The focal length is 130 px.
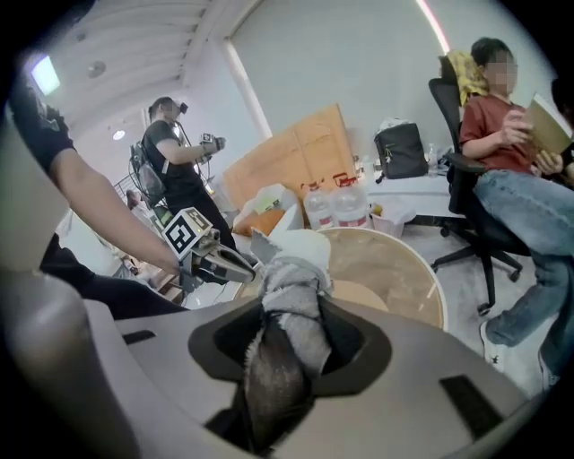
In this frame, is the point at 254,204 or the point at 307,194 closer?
the point at 307,194

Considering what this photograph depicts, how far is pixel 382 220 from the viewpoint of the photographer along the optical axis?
81.7cm

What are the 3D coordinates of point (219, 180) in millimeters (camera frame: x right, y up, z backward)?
(-1407, 1023, -2580)

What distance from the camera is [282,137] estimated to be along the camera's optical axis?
4.279ft

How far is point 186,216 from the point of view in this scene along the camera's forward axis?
0.229 m

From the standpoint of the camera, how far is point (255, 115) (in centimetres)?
147.4

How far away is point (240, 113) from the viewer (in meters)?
1.521

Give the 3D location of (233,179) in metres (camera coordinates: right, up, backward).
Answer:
(-0.932, 0.877, -2.221)

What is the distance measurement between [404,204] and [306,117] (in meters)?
1.103

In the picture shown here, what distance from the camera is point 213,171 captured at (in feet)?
8.561

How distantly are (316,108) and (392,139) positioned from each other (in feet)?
2.800

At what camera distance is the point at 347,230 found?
53.5 centimetres

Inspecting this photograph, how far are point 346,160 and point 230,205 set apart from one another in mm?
2434

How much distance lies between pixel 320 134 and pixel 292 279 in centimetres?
133.0

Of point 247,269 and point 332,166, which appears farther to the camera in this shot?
point 332,166

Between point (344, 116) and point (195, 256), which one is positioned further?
point (344, 116)

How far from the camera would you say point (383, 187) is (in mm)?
984

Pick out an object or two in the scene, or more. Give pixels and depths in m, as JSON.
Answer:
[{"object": "white plate", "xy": [300, 245], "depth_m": 0.113}, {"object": "grey cloth", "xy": [289, 279], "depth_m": 0.095}, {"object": "bunched grey-white cloth", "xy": [289, 300], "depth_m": 0.085}]
